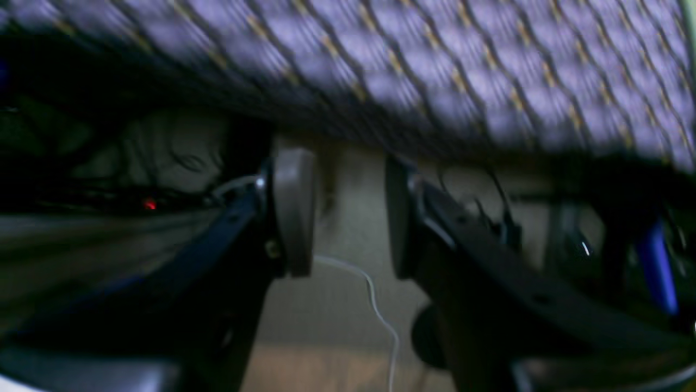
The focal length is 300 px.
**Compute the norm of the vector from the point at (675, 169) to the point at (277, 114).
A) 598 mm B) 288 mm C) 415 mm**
B) 288 mm

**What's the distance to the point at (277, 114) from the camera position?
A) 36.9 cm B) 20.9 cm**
B) 20.9 cm

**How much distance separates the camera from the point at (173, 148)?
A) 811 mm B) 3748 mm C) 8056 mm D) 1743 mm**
A) 811 mm

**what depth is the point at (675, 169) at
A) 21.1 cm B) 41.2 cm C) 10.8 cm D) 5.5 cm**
A) 21.1 cm

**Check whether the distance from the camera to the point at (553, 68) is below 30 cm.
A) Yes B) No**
A) Yes

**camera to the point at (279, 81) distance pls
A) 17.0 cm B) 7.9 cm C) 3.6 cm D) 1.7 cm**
A) 17.0 cm

